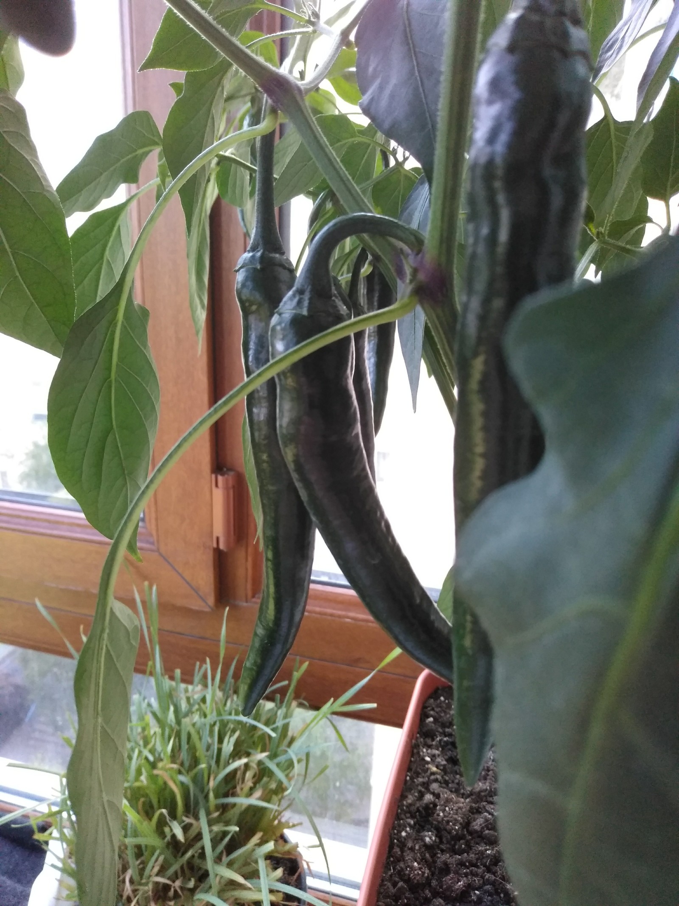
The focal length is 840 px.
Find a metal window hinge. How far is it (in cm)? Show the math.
Location: (224, 509)
Opposite edges: (224, 469), (224, 550)
Size in pixels = 550 - 469 = 81 px
Physical size ≈ 4.9 cm
Depth = focal length * physical size / size in pixels = 840 * 4.9 / 81 = 50.8 cm
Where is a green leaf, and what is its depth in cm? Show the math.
Location: (198, 190)
Opposite edges: (198, 337), (201, 71)
Size in pixels = sqrt((201 - 198)^2 + (337 - 71)^2) = 266 px
Physical size ≈ 8.1 cm
Depth = focal length * physical size / size in pixels = 840 * 8.1 / 266 = 25.6 cm
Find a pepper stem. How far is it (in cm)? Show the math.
Location: (265, 200)
Opposite edges: (266, 133), (267, 251)
Size in pixels = sqrt((267 - 266)^2 + (251 - 133)^2) = 118 px
Physical size ≈ 3.3 cm
Depth = focal length * physical size / size in pixels = 840 * 3.3 / 118 = 23.5 cm
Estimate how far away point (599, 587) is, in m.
0.118
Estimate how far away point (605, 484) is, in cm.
12.1
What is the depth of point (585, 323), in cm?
12.7
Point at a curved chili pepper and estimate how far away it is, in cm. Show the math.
Location: (267, 450)
Opposite edges: (249, 712), (262, 137)
Size in pixels = sqrt((262 - 249)^2 + (712 - 137)^2) = 575 px
Physical size ≈ 16.1 cm
Depth = focal length * physical size / size in pixels = 840 * 16.1 / 575 = 23.5 cm
